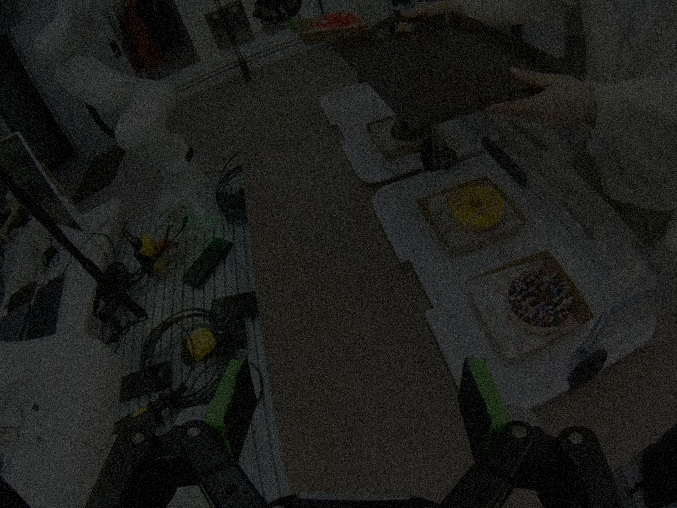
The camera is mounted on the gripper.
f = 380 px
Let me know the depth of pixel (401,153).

About 30.0 inches.

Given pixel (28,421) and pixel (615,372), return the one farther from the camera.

Pixel (615,372).

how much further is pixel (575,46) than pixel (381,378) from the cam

About 91.0 inches.

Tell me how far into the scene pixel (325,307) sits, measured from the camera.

About 23.4 inches.

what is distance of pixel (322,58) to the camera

About 136.4 inches.

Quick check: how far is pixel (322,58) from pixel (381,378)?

About 145.5 inches.

